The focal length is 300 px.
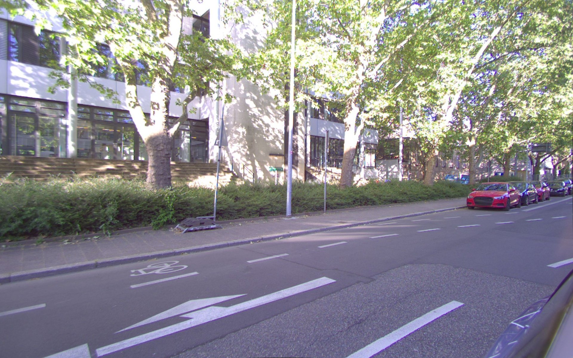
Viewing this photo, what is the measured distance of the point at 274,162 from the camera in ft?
67.4

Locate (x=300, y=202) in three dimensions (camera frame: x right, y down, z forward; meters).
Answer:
(0.71, 1.00, 11.62)

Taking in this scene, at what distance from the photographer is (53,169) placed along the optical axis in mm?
12639

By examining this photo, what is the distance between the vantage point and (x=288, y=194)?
10.6 m

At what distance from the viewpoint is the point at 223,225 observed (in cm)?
868

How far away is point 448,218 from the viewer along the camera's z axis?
37.6 ft

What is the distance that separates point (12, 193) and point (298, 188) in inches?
337

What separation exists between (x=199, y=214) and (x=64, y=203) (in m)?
3.22

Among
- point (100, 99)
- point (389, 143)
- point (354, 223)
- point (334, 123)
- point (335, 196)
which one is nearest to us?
point (354, 223)

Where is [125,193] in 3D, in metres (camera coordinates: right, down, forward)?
(-3.99, 0.43, 7.54)

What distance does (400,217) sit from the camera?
1184 centimetres

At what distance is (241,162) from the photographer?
1908cm

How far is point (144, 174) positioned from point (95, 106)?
13.2m

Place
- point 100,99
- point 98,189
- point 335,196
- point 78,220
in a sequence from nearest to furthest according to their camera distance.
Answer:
point 78,220, point 98,189, point 335,196, point 100,99

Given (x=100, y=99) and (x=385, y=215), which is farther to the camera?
(x=100, y=99)

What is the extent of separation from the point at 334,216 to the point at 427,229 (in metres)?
3.23

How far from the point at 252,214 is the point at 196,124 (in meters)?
16.7

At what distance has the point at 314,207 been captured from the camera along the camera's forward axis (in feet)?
38.3

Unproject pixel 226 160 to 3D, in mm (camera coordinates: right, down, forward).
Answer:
(-3659, -977, 19245)

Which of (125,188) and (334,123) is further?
(334,123)

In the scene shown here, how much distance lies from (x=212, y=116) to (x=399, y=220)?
14.3m

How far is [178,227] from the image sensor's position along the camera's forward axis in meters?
7.98
